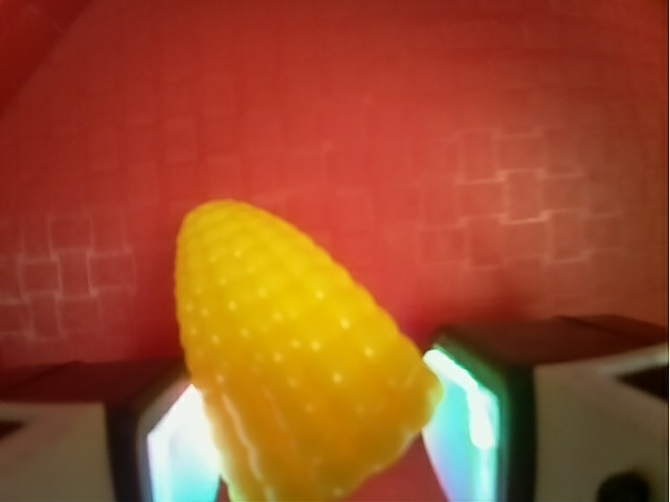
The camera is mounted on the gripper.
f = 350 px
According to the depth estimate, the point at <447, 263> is 0.083 metres from the camera.
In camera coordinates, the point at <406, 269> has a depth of 0.083 metres.
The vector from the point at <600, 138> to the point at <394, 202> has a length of 0.055 metres.
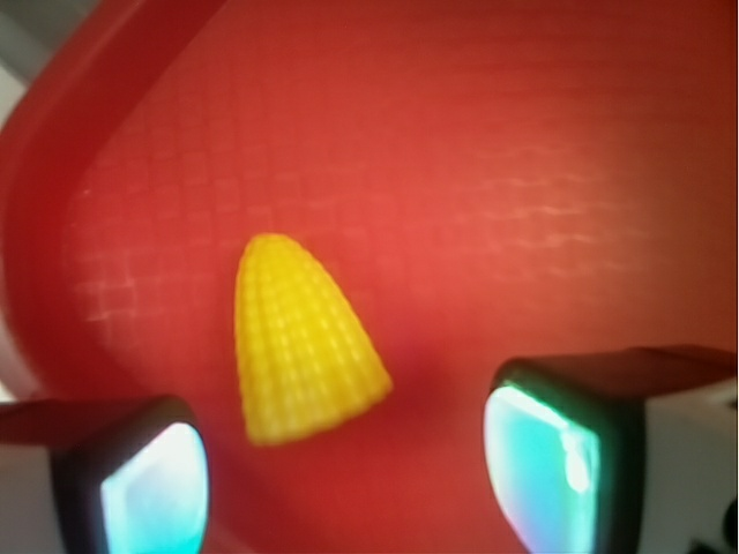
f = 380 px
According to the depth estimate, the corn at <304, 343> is 0.075 metres from the camera.
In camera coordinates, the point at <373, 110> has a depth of 0.100 metres.
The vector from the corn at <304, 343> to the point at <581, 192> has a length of 0.084 metres.
